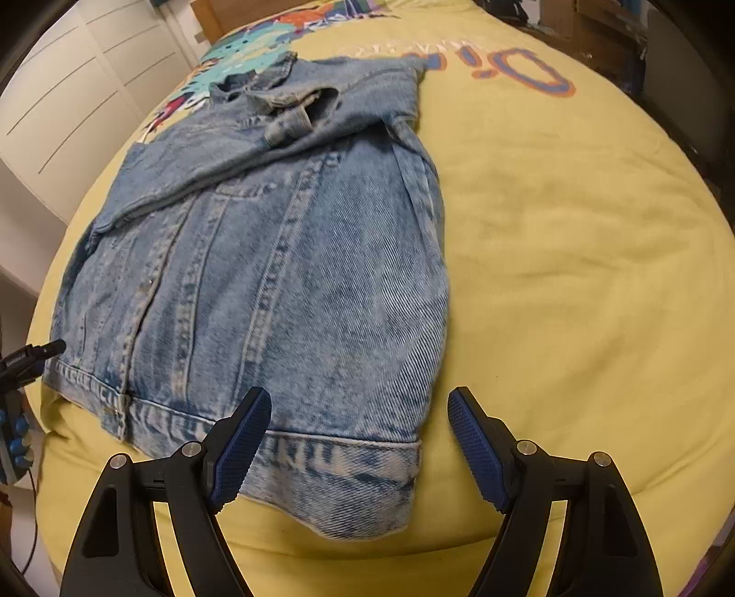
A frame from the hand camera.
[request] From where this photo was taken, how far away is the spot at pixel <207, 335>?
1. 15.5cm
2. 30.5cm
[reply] 1
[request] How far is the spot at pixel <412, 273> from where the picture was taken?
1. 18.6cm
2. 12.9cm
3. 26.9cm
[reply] 2
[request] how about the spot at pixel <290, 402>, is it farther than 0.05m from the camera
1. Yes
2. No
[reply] 1
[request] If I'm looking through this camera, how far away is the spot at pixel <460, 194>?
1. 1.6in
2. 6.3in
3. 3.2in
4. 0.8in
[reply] 2
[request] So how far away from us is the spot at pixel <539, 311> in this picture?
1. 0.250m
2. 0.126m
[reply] 2
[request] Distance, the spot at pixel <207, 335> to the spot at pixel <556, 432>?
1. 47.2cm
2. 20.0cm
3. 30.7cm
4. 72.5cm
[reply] 2
